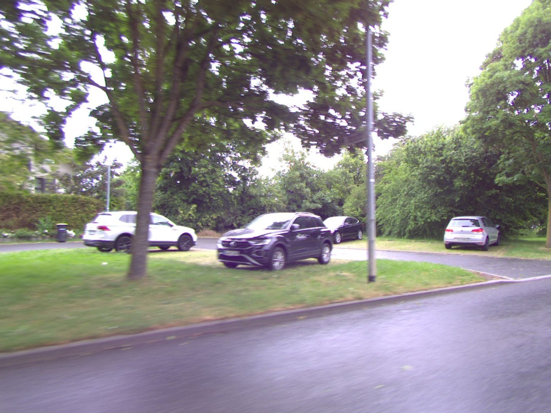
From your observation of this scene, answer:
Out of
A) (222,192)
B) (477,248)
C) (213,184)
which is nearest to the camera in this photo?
(477,248)

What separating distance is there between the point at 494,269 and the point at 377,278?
423 cm

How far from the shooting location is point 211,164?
29.0m

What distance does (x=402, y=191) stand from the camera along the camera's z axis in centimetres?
2145

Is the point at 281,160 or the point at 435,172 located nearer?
the point at 435,172

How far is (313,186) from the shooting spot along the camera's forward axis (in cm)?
3596

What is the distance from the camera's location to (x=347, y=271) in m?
8.81

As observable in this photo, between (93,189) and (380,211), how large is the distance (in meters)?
19.8

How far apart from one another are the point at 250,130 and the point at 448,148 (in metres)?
13.6

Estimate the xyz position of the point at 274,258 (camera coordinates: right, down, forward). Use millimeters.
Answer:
(-28, 1282, 8963)

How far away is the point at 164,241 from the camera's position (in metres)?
15.1

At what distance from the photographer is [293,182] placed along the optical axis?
112 ft

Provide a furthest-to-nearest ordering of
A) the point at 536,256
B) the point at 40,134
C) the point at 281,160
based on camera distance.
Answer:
the point at 281,160 > the point at 536,256 > the point at 40,134

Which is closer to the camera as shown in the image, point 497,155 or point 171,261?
point 171,261

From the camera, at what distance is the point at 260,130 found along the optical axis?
993 cm

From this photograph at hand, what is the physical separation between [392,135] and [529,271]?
17.2ft

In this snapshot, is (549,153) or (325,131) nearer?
(325,131)

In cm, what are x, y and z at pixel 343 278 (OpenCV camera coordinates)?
(150, 151, 761)

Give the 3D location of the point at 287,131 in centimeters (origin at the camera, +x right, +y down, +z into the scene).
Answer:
(32, -199, 964)

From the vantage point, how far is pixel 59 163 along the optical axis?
1091 cm

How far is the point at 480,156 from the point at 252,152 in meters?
13.0

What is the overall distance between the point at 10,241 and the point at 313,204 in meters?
23.5

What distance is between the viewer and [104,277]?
733 centimetres
